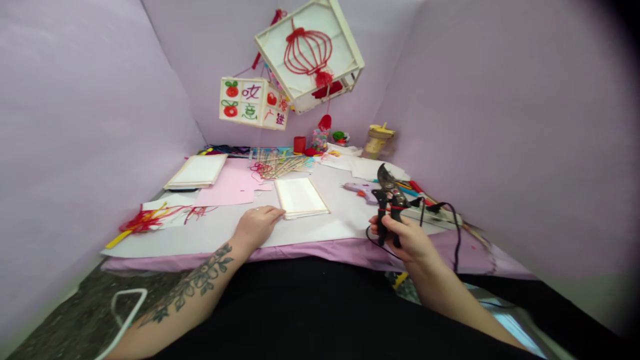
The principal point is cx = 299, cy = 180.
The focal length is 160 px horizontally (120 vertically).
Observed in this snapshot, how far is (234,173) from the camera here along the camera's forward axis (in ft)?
1.81

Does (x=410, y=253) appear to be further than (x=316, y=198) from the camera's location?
No

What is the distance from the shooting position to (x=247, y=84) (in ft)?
1.43

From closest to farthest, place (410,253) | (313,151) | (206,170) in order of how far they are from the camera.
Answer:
(410,253) < (206,170) < (313,151)

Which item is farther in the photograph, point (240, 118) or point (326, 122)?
point (326, 122)

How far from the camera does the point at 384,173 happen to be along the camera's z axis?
32.4cm

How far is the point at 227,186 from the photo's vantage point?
0.49 meters

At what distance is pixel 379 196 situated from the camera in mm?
318

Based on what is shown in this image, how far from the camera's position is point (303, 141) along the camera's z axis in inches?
26.99

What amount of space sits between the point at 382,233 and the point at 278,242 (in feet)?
0.70

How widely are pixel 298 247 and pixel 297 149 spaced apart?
0.53m

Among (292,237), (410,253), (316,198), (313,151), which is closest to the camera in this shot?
(410,253)

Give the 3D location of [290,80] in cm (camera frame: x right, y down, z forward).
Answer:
(-2.3, -33.3, 39.3)

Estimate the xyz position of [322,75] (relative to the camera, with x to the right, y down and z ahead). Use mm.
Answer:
(55, -332, 376)

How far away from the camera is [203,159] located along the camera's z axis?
566mm

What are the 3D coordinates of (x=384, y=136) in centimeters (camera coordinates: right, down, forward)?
(30.9, -21.2, 57.4)

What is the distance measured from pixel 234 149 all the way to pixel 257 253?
58.2cm

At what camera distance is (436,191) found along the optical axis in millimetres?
464

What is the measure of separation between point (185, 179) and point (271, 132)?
1.451 feet

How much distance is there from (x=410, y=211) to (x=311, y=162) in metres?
0.40

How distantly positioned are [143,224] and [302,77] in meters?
0.59

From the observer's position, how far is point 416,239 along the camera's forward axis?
0.850 ft
